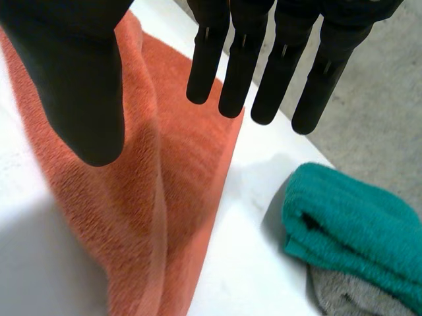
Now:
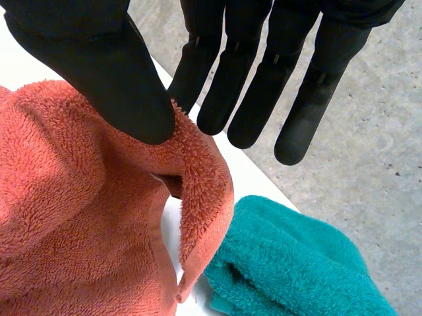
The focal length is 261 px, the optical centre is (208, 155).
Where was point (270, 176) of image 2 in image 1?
[321, 148]
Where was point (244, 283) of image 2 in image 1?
[318, 230]
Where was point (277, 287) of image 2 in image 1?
[350, 233]
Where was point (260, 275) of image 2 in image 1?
[334, 223]
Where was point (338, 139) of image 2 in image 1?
[396, 110]
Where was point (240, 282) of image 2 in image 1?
[314, 230]
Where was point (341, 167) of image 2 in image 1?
[397, 139]
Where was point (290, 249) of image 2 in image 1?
[357, 206]
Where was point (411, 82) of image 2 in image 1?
out of view
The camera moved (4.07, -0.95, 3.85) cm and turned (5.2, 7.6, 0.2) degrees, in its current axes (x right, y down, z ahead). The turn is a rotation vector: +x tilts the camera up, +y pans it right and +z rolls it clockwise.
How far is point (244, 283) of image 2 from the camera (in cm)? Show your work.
Match in image 1: (318, 230)
Lens distortion: small
Corrected for the turn = (318, 230) rotated by (-5.2, -7.6, -0.2) degrees = (282, 252)
Shift in x = 282 - 244 = 38 px
Pixels from centre = 282 - 208 = 74 px
Depth = (focal length * move right - pixels from centre * move ahead) / shift = (261 * 4.07 - 74 * 3.85) / 38 = (1062.27 - 284.9) / 38 = 777.37 / 38 = 20.5 cm
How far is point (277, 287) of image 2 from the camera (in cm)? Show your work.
Match in image 1: (350, 233)
Lens distortion: small
Corrected for the turn = (350, 233) rotated by (-5.2, -7.6, -0.2) degrees = (312, 254)
Shift in x = 312 - 277 = 35 px
Pixels from centre = 312 - 208 = 104 px
Depth = (focal length * move right - pixels from centre * move ahead) / shift = (261 * 4.07 - 104 * 3.85) / 35 = (1062.27 - 400.4) / 35 = 661.87 / 35 = 18.9 cm
